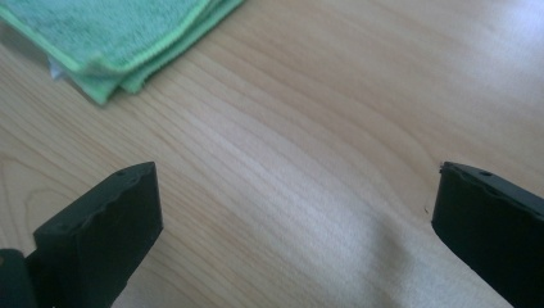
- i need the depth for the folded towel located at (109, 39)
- 153 mm
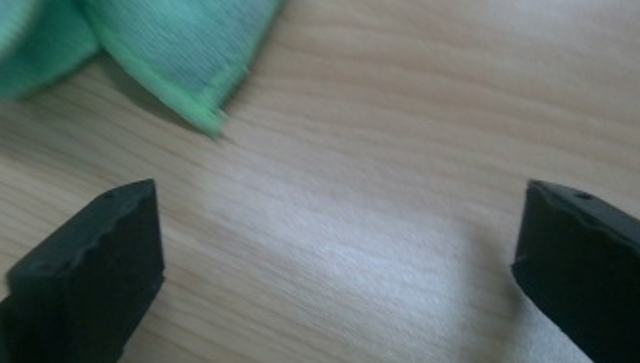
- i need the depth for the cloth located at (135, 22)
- 117 mm
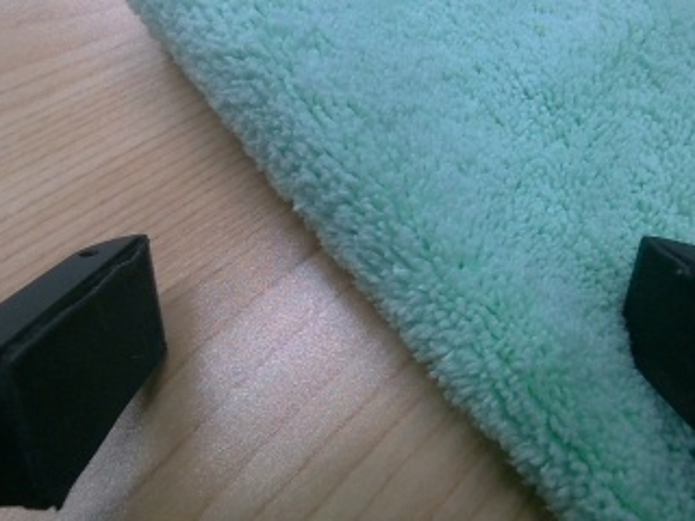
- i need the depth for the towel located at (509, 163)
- 94 mm
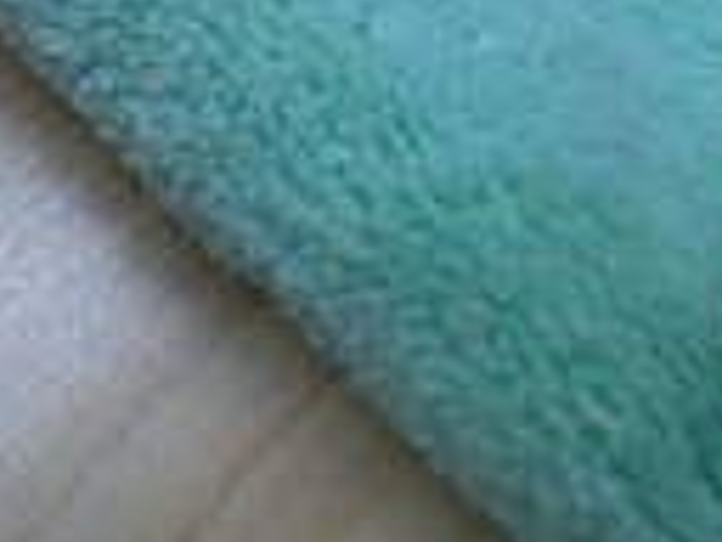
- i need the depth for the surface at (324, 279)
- 109 mm
